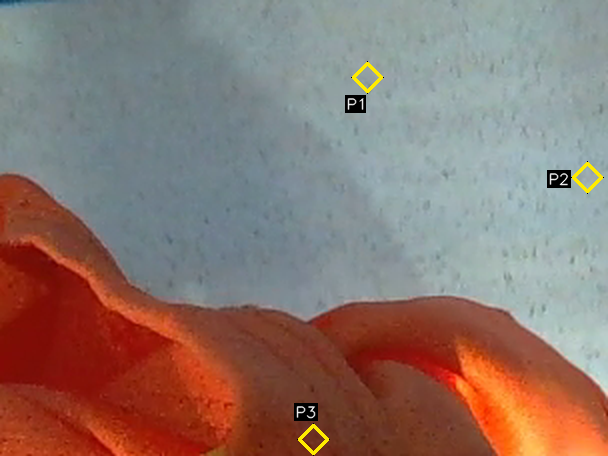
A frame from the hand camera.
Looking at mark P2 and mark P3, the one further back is mark P2.
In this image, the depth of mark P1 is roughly 0.56 meters.
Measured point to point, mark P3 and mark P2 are 0.47 meters apart.
